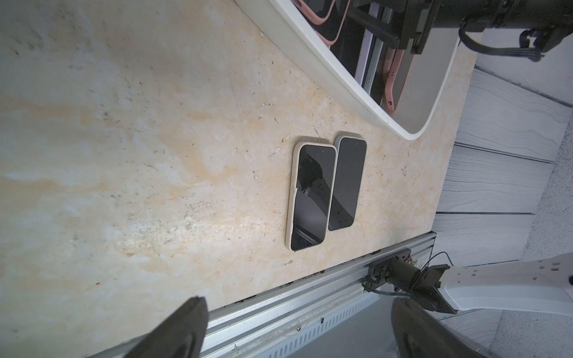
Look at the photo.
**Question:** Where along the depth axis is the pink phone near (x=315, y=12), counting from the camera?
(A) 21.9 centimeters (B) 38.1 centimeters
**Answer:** A

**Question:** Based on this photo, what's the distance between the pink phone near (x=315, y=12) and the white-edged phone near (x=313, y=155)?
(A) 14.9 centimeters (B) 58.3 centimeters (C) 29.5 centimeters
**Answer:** A

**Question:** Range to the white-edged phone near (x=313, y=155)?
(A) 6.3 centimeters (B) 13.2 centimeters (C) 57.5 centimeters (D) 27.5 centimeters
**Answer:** D

